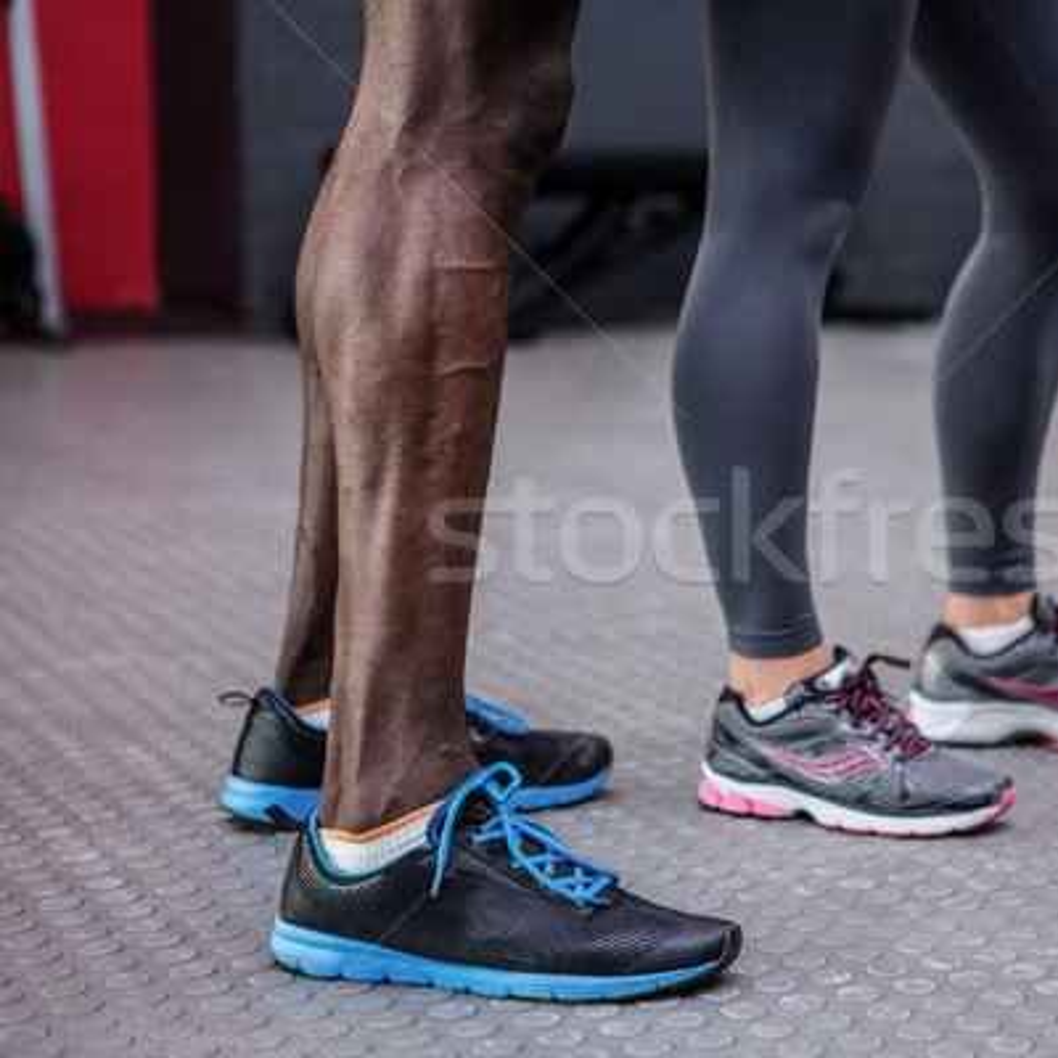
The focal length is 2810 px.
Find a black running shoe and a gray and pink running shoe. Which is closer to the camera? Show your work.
Black running shoe: at (488, 913), depth ≈ 178.1 cm
Gray and pink running shoe: at (845, 763), depth ≈ 209.0 cm
Depths: 178.1 < 209.0
Closer to the camera: black running shoe
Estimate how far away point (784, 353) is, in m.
2.056
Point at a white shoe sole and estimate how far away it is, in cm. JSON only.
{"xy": [837, 813], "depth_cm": 209.1}
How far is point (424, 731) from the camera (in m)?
1.789
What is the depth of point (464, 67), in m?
1.757
